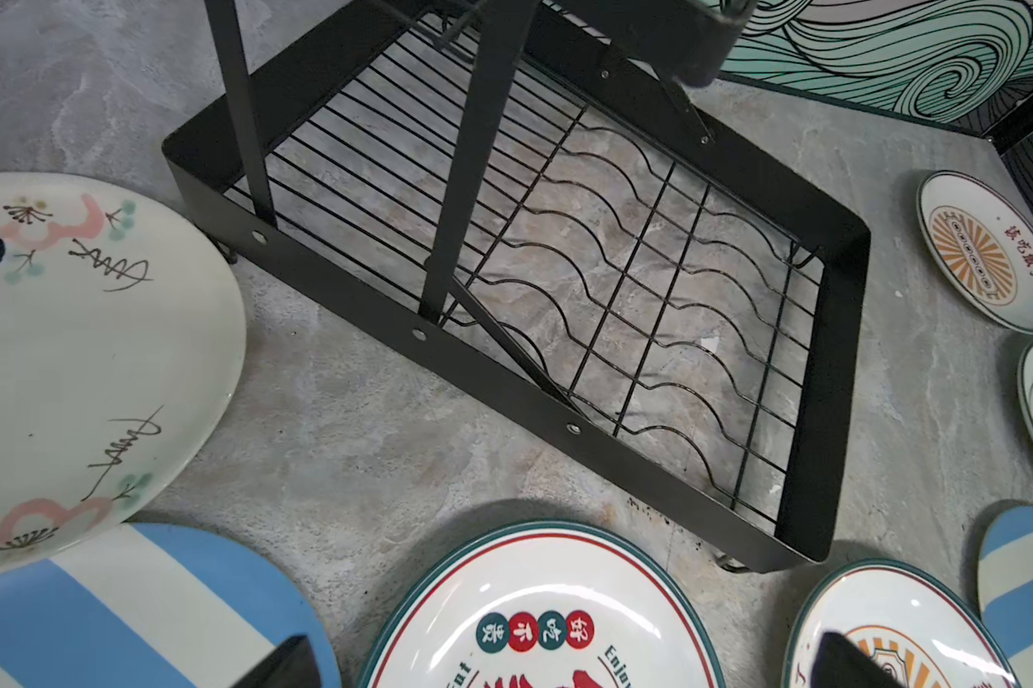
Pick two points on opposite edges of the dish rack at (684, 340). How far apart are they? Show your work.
Actual size ≈ 47.3 cm
Edges: (206, 231), (868, 231)
Size in the image = 868 - 206 = 662 px
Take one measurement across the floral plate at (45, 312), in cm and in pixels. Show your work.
Actual size ≈ 19.3 cm
Edges: (44, 174), (44, 556)
Size in the image = 556 - 174 = 382 px
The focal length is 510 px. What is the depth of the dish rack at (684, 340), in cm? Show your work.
Depth = focal length · actual size / size in the image = 510 · 47.3 / 662 = 36.4 cm
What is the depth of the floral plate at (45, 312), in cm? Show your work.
Depth = focal length · actual size / size in the image = 510 · 19.3 / 382 = 25.8 cm
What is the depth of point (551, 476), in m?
0.325
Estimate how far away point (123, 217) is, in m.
0.290
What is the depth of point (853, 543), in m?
0.381
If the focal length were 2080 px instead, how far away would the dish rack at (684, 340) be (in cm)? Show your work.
Depth = focal length · actual size / size in the image = 2080 · 47.3 / 662 = 148.6 cm
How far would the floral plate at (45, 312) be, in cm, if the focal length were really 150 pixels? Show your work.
Depth = focal length · actual size / size in the image = 150 · 19.3 / 382 = 7.6 cm
